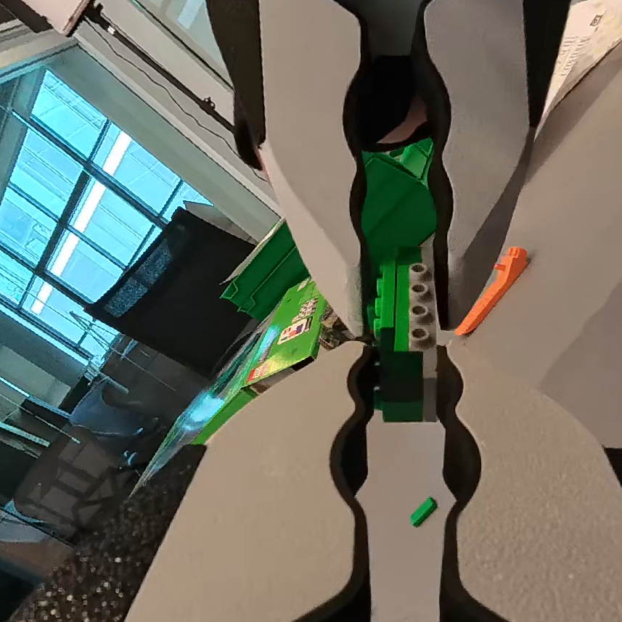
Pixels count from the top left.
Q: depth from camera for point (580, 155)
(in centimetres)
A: Looking through the camera, point (580, 155) is about 44.1 centimetres away.
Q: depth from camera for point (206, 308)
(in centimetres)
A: Looking through the camera, point (206, 308) is about 160.2 centimetres away.
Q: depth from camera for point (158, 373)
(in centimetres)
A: Looking through the camera, point (158, 373) is about 397.1 centimetres away.
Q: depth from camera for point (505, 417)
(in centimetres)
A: Looking through the camera, point (505, 417) is about 9.6 centimetres away.
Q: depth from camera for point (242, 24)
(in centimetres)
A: Looking through the camera, point (242, 24) is about 16.6 centimetres away.
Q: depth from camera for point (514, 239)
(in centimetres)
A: Looking through the camera, point (514, 239) is about 44.0 centimetres away.
